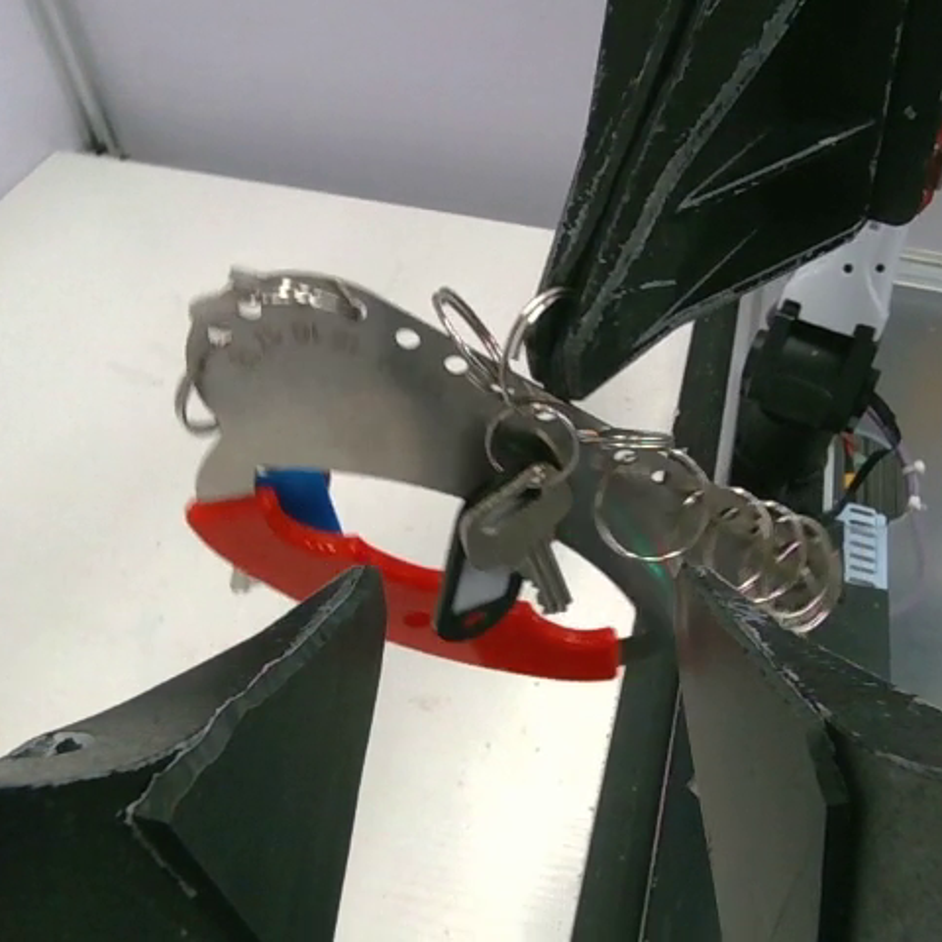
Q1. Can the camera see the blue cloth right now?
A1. No

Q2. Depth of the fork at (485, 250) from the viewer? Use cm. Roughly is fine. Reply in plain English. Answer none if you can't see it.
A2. none

Q3. If the gripper moves 4 cm in the direction it points, is it still short of the key at (515, 526), or not? Answer none if you can't see it.
A3. No

